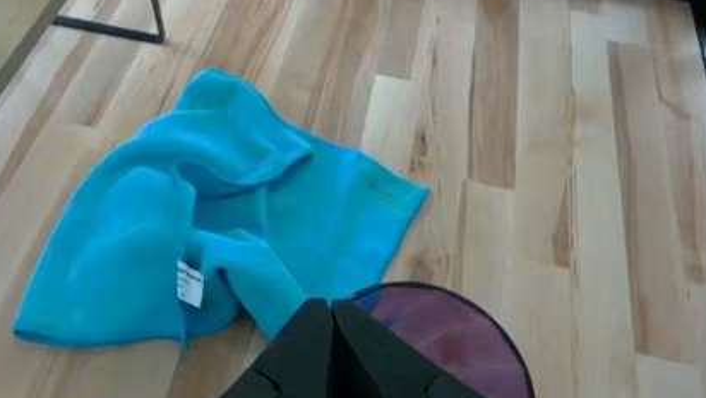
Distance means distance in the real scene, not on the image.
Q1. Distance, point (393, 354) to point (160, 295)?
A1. 12 inches

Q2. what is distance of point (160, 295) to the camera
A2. 14 inches

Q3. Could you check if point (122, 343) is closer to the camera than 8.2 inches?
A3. nope

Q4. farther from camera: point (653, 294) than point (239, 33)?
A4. nope

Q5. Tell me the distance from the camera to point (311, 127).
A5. 19 inches

